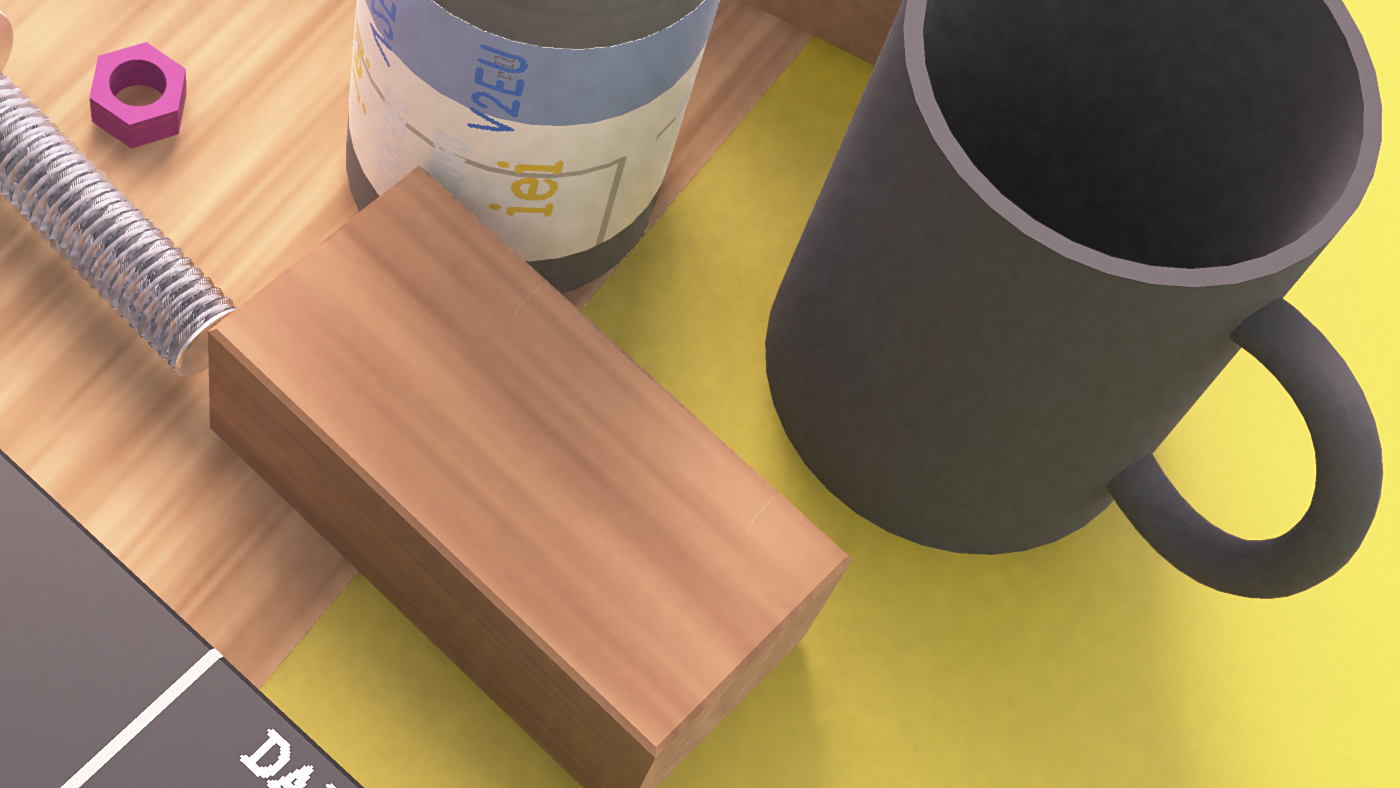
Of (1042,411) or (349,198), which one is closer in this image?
(1042,411)

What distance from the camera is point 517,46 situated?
1.165 ft

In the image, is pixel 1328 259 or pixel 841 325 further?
pixel 1328 259

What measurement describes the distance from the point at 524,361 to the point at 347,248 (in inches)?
1.39

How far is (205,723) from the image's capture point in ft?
0.98

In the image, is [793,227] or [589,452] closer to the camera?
[589,452]

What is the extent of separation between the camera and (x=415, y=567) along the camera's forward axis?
14.74 inches

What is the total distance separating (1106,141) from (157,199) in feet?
0.57

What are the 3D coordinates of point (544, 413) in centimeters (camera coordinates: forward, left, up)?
(37.5, 2.5, -0.3)

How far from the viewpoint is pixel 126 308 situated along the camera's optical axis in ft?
1.29

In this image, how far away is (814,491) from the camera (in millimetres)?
421

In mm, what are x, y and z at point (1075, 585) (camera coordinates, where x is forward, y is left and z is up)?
(422, -69, -35)

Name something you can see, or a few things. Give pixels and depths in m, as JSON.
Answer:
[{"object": "nut", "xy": [132, 73], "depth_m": 0.429}, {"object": "mug", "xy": [1050, 340], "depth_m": 0.350}]

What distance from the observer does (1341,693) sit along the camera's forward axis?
42.2 centimetres

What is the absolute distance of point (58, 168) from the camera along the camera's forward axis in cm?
39.8

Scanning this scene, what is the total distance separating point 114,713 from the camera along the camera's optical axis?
297 millimetres

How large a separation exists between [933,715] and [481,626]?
86 mm

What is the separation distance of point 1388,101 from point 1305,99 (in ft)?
0.41
